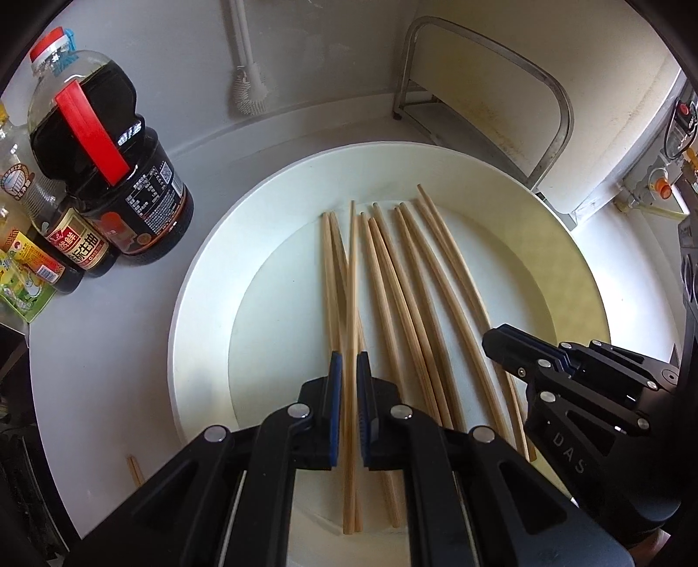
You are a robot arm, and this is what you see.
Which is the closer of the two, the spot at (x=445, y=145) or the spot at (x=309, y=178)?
the spot at (x=309, y=178)

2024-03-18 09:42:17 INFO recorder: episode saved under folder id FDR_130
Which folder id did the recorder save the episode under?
The episode was saved under folder id FDR_130.

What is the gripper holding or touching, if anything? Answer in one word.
Chopstick

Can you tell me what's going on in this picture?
A black gripper reaches over a round, pale dish with several thin wooden sticks in it, while bottles and a metal rack stand nearby on a light countertop.

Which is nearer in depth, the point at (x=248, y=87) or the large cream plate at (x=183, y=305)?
the large cream plate

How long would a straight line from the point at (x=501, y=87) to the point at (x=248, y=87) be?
around 243 millimeters

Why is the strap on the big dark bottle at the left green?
The strap on that big dark bottle is actually red, not green.

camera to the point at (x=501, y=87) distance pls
around 156 millimeters

